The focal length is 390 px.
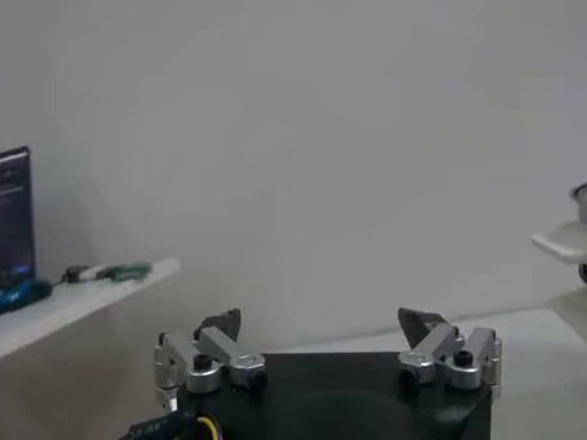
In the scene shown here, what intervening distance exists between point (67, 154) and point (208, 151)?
29.1 centimetres

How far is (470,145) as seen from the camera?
62.2cm

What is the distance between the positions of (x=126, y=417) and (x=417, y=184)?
2.423 ft

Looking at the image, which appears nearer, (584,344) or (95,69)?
(584,344)

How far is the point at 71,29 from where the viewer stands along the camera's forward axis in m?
0.732

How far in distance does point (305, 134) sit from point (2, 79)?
61.1 centimetres

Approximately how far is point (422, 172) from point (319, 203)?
0.178 metres

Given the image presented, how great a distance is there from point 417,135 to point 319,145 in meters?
0.161

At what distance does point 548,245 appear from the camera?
0.298 meters

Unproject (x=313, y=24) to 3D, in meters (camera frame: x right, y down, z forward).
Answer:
(0.034, -0.322, 0.647)

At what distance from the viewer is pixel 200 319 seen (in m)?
0.745

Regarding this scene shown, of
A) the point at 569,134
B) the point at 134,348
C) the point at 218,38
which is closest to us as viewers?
the point at 569,134

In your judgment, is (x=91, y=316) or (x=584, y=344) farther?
(x=91, y=316)

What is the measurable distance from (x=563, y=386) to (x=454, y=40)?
1.650 ft

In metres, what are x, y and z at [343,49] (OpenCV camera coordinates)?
(0.082, -0.278, 0.643)

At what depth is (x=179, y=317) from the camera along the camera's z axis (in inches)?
29.79

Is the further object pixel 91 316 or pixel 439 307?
pixel 91 316

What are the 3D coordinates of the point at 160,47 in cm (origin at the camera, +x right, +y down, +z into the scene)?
(-23.6, -30.7, 70.2)

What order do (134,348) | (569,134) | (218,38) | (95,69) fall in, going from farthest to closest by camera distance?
1. (134,348)
2. (95,69)
3. (218,38)
4. (569,134)

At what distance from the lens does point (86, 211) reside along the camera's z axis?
0.769 meters

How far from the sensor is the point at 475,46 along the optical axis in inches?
23.77

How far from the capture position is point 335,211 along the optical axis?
676 millimetres

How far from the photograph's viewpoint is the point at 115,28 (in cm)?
71.5
